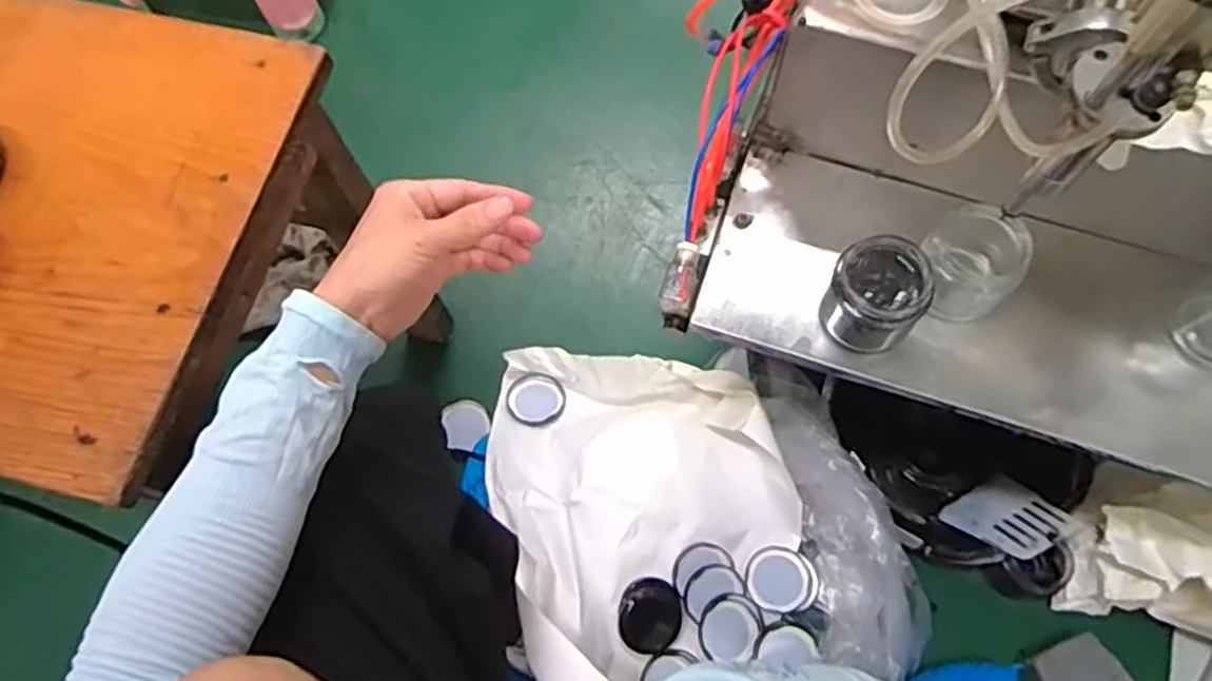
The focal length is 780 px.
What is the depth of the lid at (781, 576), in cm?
80.3
